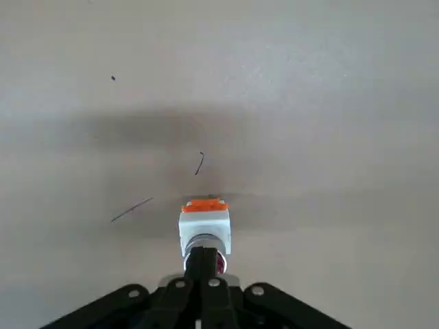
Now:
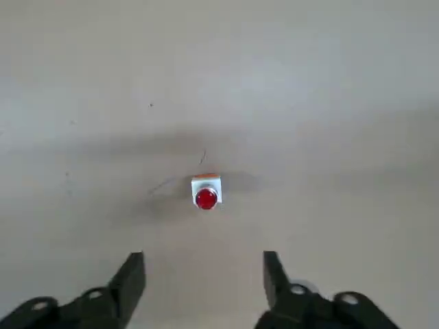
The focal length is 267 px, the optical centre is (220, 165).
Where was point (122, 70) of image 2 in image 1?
[60, 13]
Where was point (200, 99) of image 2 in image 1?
[196, 67]
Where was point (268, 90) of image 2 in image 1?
[313, 55]
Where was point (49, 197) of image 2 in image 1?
out of view
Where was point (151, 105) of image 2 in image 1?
[114, 76]
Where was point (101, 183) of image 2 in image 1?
[37, 203]
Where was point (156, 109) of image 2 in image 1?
[121, 83]
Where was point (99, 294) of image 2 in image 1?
on the gripper
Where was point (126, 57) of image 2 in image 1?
out of view
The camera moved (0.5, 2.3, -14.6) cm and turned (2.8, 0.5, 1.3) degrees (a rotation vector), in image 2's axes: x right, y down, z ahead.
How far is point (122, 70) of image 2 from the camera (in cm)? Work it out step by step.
Same point in image 1: (60, 13)
Lens distortion: small
With the camera's turn undone = (60, 13) rotated by (-2.8, -0.5, -1.3) degrees = (58, 33)
Disparity in x = 58 - 122 = -64 px
Pixels from centre = 58 - 220 = -162 px
Depth = (focal length * move right - pixels from centre * move ahead) / disparity = (267 * 0.5 - (-162) * (-14.6)) / (-64) = (133.5 - 2365.2) / (-64) = -2231.7 / (-64) = 34.9 cm
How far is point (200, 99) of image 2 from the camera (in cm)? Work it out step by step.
Same point in image 1: (196, 67)
Lens distortion: small
With the camera's turn undone = (196, 67) rotated by (-2.8, -0.5, -1.3) degrees = (192, 82)
Disparity in y = 82 - 99 = -17 px
Pixels from centre = 82 - 165 = -83 px
Depth = (focal length * move down - pixels from centre * move ahead) / disparity = (267 * 2.3 - (-83) * (-14.6)) / (-17) = (614.1 - 1211.8) / (-17) = -597.7 / (-17) = 35.2 cm
